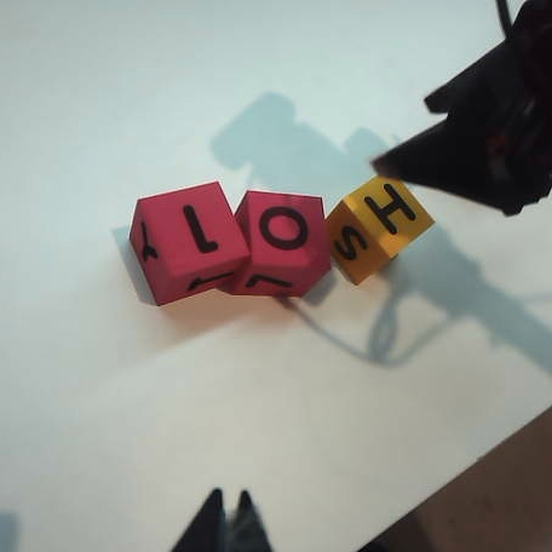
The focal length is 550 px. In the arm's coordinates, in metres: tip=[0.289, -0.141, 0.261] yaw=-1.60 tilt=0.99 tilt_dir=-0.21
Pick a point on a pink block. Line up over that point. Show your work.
Pink block: pixel (188, 241)
Going straight down, the gripper lands at: (146, 546)
Gap right in the picture: about 0.000 m
Gap up in the picture: about 0.146 m
Picture right, in the arm's axes = (cos(yaw), sin(yaw)) = (cos(-1.60), sin(-1.60)) = (-0.029, -1.000)
Picture up, in the arm's axes = (-sin(yaw), cos(yaw)) = (1.000, -0.029)
Move = gap right * picture right + gap up * picture up = 0.000 * (-0.029, -1.000) + 0.146 * (1.000, -0.029) = (0.146, -0.004) m
New position = tip + move = (0.289, -0.141) + (0.146, -0.004) = (0.435, -0.145) m
Distance to move = sqrt(0.146^2 + (-0.004)^2) = 0.146 m
Already lined up (within 0.02 m)? 0.146 >= 0.02, so no
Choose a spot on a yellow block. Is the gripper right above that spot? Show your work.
Yellow block: pixel (378, 218)
Going straight down, the gripper lands at: (146, 546)
Gap right in the picture: about 0.111 m
Gap up in the picture: about 0.180 m
Picture right, in the arm's axes = (cos(yaw), sin(yaw)) = (cos(-1.60), sin(-1.60)) = (-0.029, -1.000)
Picture up, in the arm's axes = (-sin(yaw), cos(yaw)) = (1.000, -0.029)
Move = gap right * picture right + gap up * picture up = 0.111 * (-0.029, -1.000) + 0.180 * (1.000, -0.029) = (0.177, -0.116) m
New position = tip + move = (0.289, -0.141) + (0.177, -0.116) = (0.466, -0.257) m
Distance to move = sqrt(0.177^2 + (-0.116)^2) = 0.212 m
Lined up (within 0.02 m)? 0.212 >= 0.02, so no
